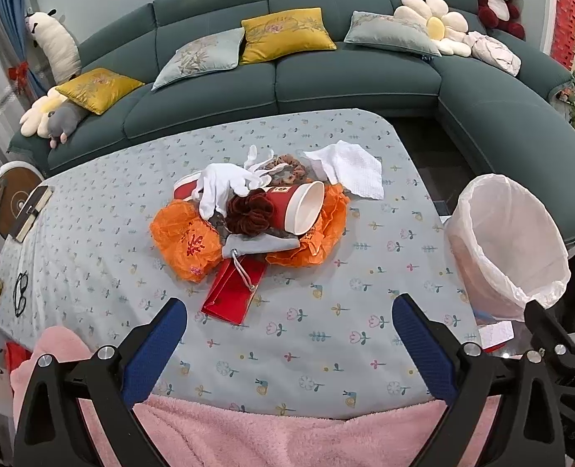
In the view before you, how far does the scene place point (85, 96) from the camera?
0.883 metres

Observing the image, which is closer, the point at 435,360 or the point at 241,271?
the point at 435,360

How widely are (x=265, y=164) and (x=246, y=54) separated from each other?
2.871 feet

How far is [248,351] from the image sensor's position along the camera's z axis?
277 millimetres

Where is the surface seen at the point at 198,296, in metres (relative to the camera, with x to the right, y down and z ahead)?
(-0.121, 0.086, 0.325)

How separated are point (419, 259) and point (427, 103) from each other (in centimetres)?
90.0

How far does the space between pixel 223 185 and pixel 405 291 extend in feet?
0.960

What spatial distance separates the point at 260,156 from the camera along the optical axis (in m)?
0.479

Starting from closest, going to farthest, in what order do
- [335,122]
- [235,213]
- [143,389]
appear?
[143,389] → [235,213] → [335,122]

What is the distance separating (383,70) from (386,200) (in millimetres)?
763

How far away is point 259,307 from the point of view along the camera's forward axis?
0.308 metres

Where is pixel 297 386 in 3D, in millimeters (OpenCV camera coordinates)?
(11, 170, 247)

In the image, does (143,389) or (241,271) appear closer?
(143,389)

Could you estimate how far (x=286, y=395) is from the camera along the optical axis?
242 mm

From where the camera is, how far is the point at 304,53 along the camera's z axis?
910 mm

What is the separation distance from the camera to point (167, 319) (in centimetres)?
9.3

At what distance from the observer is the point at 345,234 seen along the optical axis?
35.2 centimetres

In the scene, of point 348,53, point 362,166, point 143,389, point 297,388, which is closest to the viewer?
point 143,389

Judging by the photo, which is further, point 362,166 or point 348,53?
point 348,53

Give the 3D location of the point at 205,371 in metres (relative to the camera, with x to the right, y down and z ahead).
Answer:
(-0.098, 0.168, 0.265)

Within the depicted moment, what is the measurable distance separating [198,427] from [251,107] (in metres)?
0.983

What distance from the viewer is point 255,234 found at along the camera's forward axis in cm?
34.2

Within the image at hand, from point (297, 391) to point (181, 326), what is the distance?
0.659 ft
